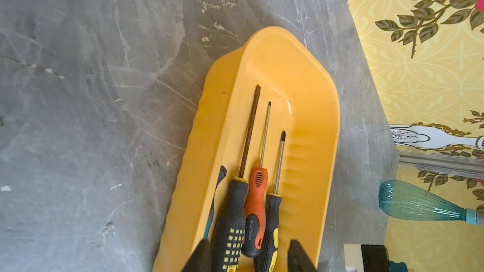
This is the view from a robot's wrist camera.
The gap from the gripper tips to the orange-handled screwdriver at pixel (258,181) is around 14.6 cm.
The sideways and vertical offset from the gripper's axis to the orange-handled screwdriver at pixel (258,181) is 1.4 cm right and 7.0 cm down.
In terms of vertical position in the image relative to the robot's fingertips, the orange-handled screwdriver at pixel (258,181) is further up.
